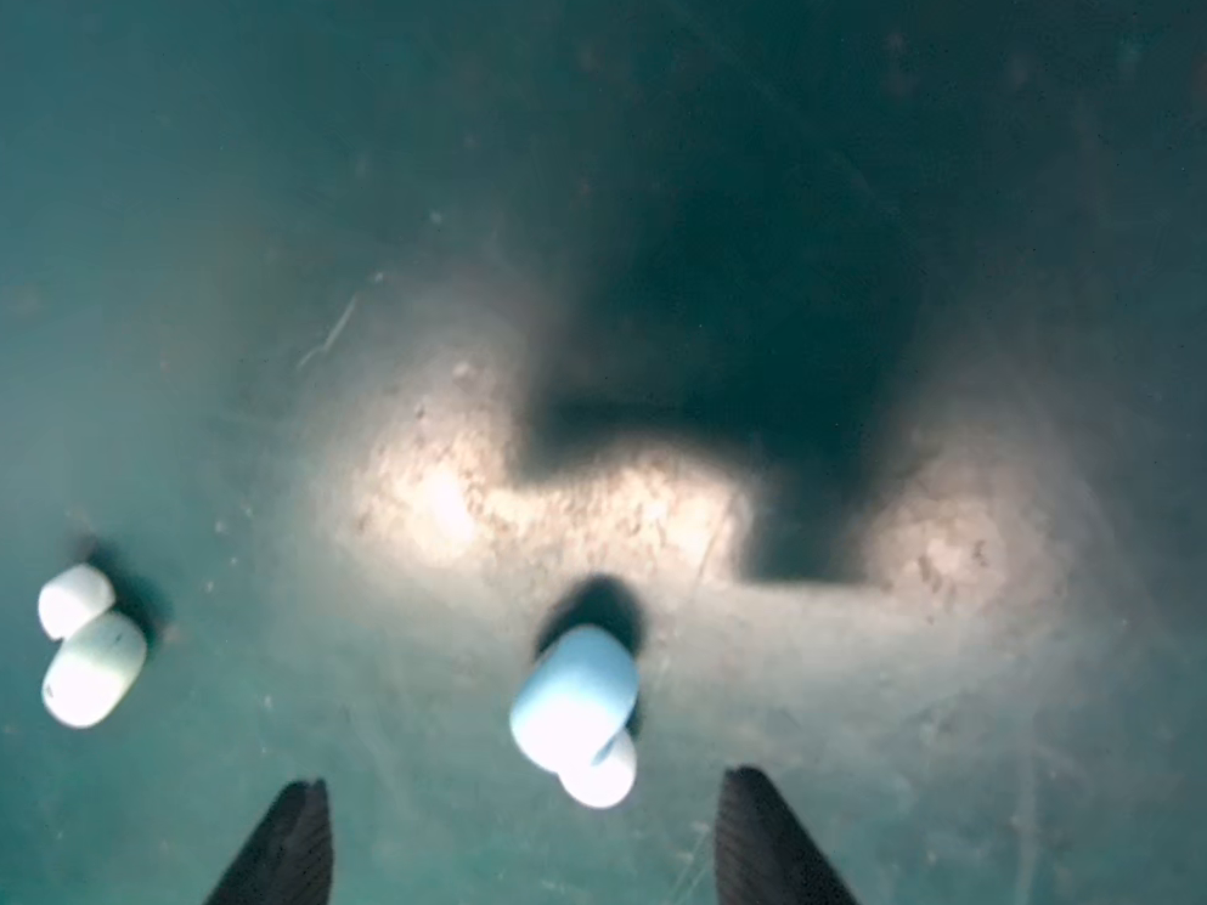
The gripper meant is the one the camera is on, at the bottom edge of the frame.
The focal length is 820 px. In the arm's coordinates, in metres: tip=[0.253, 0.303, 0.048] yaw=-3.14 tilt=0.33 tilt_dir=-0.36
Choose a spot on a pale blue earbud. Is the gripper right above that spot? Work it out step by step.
Pale blue earbud: at (574, 719)
Where the gripper would land: (581, 686)
Gap right in the picture ≈ 0.000 m
Gap up in the picture ≈ -0.004 m
Picture right, in the arm's axes = (cos(yaw), sin(yaw)) = (cos(-3.14), sin(-3.14)) = (-1.000, -0.002)
Picture up, in the arm's axes = (-sin(yaw), cos(yaw)) = (0.002, -1.000)
Move = gap right * picture right + gap up * picture up = 0.000 * (-1.000, -0.002) + (-0.004) * (0.002, -1.000) = (0.000, 0.004) m
Goal = tip + move = (0.253, 0.303) + (0.000, 0.004) = (0.253, 0.307) m
Distance to move = sqrt(0.000^2 + 0.004^2) = 0.004 m
Lined up (within 0.02 m)? 0.004 < 0.02, so yes
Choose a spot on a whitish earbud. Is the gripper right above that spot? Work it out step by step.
Whitish earbud: at (89, 654)
Where the gripper would land: (581, 686)
Gap right in the picture ≈ -0.089 m
Gap up in the picture ≈ -0.016 m (as if seen from straight overhead; perspective puts the point's pixel above the landing spot)
Picture right, in the arm's axes = (cos(yaw), sin(yaw)) = (cos(-3.14), sin(-3.14)) = (-1.000, -0.002)
Picture up, in the arm's axes = (-sin(yaw), cos(yaw)) = (0.002, -1.000)
Move = gap right * picture right + gap up * picture up = -0.089 * (-1.000, -0.002) + (-0.016) * (0.002, -1.000) = (0.089, 0.016) m
Goal = tip + move = (0.253, 0.303) + (0.089, 0.016) = (0.342, 0.319) m
Distance to move = sqrt(0.089^2 + 0.016^2) = 0.090 m
Lined up (within 0.02 m)? 0.090 >= 0.02, so no
